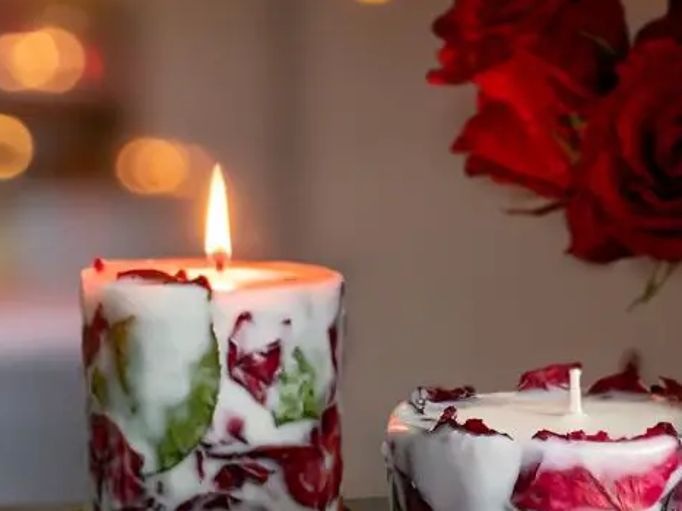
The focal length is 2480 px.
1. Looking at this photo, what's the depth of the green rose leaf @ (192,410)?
From the viewpoint of this photo, the green rose leaf @ (192,410) is 74.9 centimetres away.
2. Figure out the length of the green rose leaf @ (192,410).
Measured along its longest side, the green rose leaf @ (192,410) is about 4.4 centimetres.
